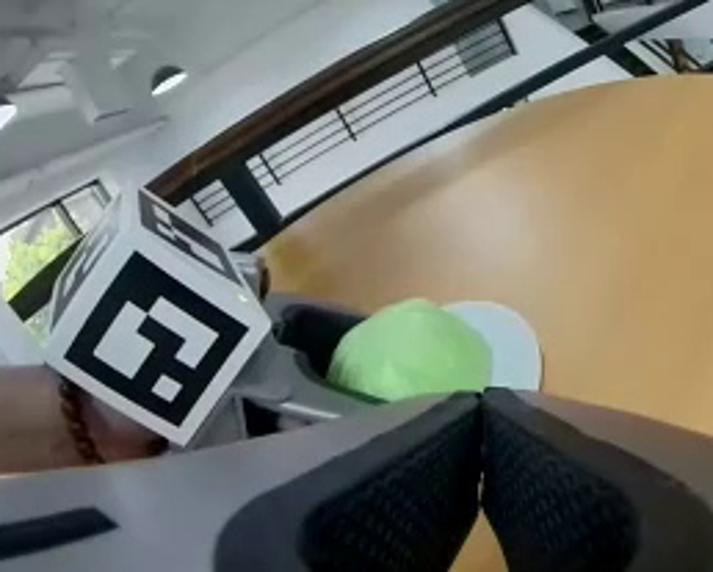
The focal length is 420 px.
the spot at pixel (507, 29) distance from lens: 5.20 meters
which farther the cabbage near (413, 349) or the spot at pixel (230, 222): the spot at pixel (230, 222)
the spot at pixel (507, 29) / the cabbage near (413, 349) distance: 6.64 meters
